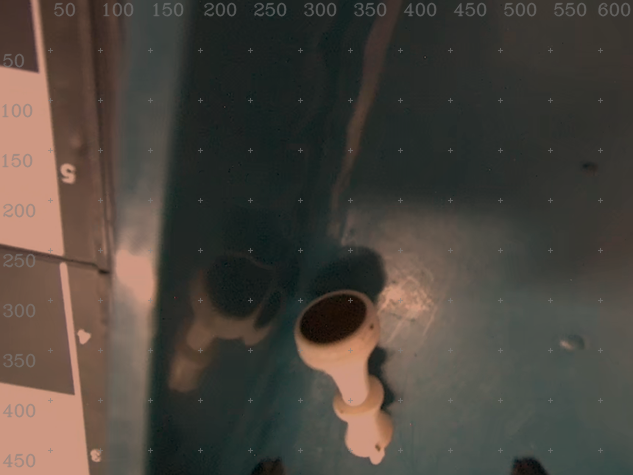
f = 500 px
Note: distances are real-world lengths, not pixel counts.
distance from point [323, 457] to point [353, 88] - 4.0 in.
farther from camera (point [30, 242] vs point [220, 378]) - Point [30, 242].
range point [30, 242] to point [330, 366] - 2.7 in.
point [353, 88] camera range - 3.9 in.
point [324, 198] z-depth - 4.4 in.
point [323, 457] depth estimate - 5.9 in.
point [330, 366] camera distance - 4.5 in.
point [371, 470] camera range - 5.9 in.
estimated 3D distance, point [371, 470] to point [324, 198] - 3.3 in.
